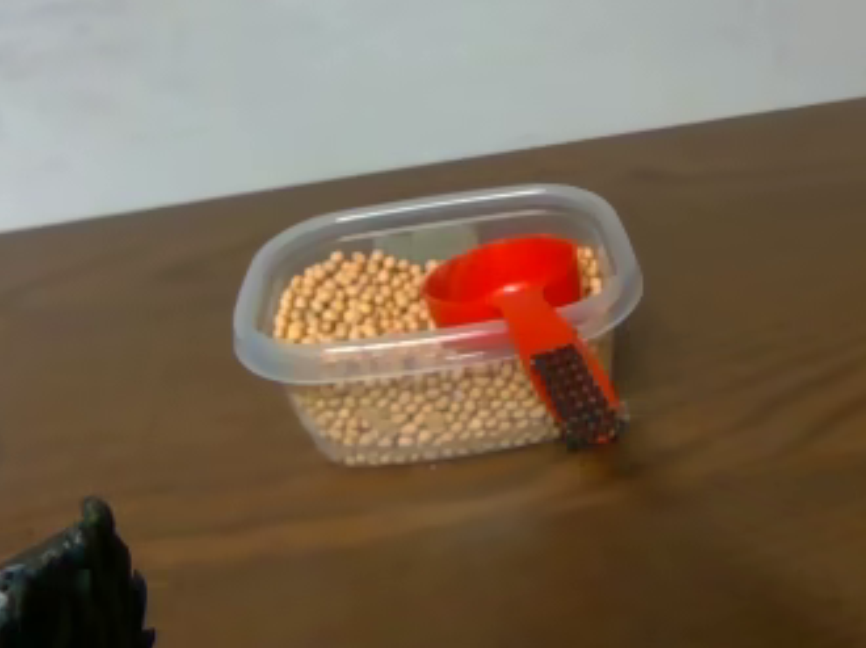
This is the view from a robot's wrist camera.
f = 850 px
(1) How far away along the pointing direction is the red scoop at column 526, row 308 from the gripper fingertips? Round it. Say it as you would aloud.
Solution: Twenty centimetres.
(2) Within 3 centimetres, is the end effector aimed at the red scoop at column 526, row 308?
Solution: No.
